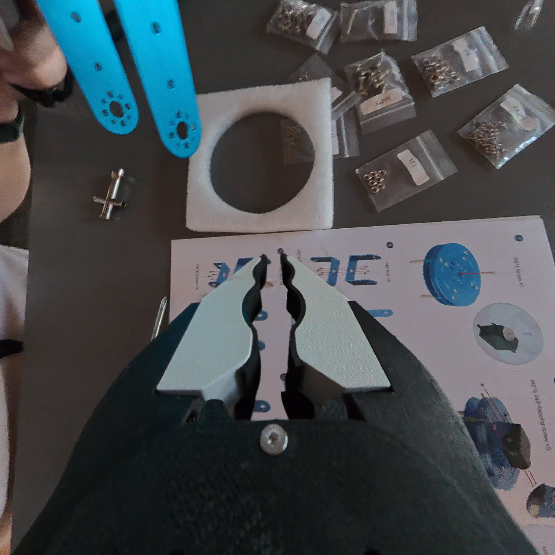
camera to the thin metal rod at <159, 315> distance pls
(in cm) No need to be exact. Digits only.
19
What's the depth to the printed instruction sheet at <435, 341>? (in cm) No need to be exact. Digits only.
17
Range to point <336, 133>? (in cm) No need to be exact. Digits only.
19
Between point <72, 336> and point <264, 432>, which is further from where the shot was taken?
point <72, 336>
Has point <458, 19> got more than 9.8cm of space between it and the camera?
Yes.
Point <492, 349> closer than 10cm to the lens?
No.
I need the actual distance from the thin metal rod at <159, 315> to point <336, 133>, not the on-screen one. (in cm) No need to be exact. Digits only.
21
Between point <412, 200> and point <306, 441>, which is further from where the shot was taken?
point <412, 200>
